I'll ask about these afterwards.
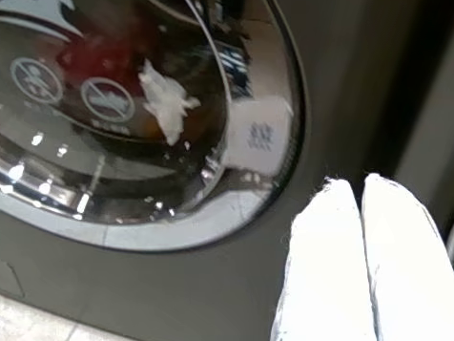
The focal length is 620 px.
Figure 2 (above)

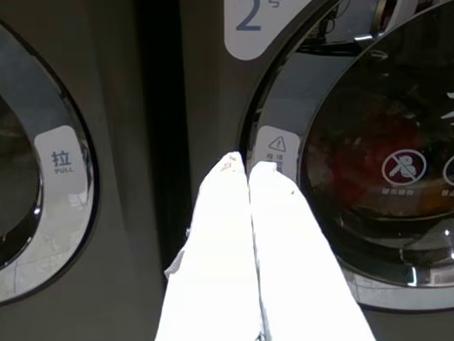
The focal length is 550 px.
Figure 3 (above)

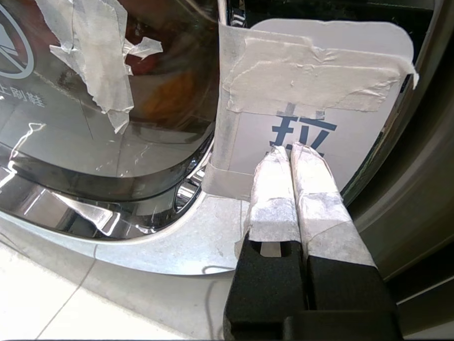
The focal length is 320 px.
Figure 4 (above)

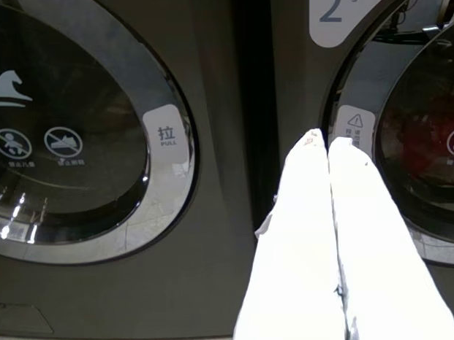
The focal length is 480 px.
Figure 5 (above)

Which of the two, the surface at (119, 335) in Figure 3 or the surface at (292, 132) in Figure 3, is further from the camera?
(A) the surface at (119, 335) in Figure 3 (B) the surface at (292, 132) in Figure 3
(A)
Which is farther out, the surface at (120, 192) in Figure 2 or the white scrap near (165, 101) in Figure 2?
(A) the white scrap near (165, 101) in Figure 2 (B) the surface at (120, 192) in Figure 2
(B)
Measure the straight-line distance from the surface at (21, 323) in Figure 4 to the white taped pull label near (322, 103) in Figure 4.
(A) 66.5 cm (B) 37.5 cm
(A)
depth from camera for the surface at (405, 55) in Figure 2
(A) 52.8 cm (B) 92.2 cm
(A)
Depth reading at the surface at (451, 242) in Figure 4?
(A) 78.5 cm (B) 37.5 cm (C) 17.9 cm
(C)
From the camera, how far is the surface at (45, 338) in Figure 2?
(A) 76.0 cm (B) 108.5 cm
(B)
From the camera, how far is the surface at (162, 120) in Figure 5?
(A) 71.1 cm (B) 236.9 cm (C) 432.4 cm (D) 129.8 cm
(A)
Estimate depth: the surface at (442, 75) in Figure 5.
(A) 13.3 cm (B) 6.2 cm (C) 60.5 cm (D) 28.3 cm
(C)
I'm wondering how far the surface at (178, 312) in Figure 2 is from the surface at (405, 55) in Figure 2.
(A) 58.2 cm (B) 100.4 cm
(A)
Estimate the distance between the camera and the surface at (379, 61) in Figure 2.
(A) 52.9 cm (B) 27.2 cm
(A)
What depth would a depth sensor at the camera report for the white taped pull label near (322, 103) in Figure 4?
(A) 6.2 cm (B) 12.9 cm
(B)
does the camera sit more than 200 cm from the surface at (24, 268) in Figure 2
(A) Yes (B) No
(B)
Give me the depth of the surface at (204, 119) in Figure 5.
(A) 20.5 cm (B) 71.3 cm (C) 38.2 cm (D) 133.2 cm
(B)
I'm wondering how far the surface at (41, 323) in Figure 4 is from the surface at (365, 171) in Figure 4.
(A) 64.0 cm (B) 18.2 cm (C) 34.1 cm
(A)
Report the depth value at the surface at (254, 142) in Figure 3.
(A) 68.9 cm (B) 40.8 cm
(A)
